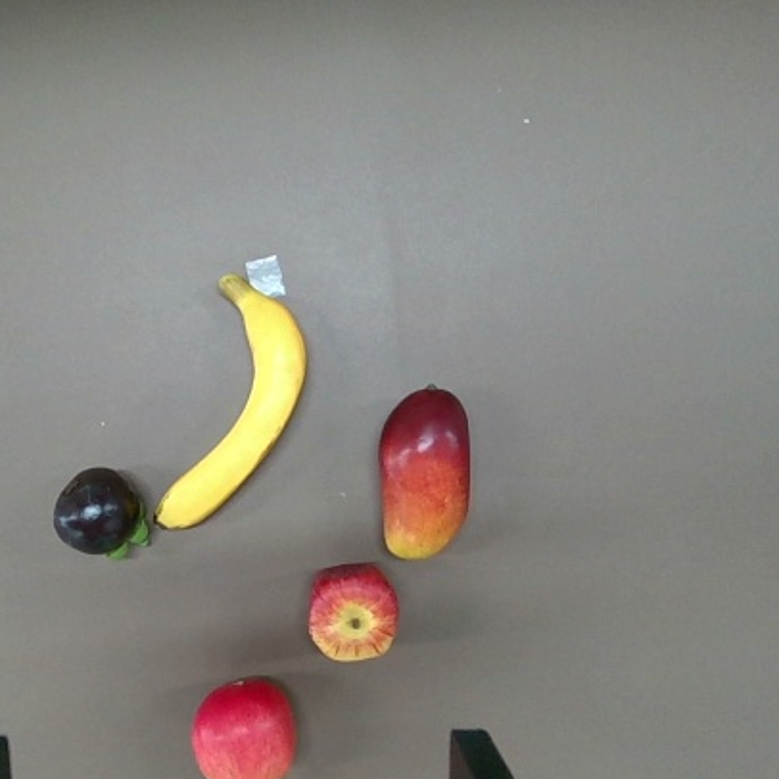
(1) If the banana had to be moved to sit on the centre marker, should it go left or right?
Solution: right
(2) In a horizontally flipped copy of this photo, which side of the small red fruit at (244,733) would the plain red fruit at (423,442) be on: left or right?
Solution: left
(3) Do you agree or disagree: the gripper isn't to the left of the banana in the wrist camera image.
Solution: agree
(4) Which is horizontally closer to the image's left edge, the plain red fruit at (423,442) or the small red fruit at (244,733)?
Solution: the small red fruit
